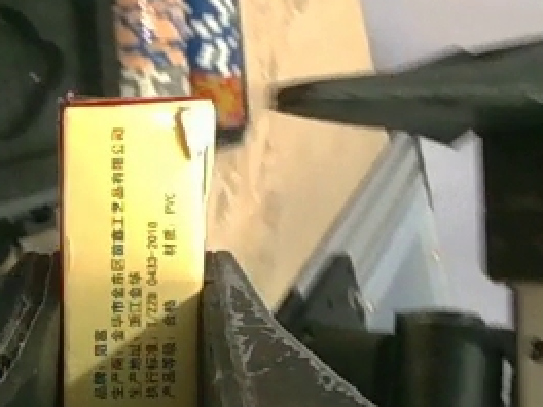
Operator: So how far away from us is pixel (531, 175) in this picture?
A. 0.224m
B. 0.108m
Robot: A.
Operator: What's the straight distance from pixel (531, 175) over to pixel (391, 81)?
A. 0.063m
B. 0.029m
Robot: A.
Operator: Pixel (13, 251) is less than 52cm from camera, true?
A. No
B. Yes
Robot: B.
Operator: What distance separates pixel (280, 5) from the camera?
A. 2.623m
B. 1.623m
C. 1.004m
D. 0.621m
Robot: D.
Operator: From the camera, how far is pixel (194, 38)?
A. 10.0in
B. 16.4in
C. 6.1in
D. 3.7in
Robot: B.
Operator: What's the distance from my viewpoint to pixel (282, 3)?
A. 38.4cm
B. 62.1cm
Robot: B.
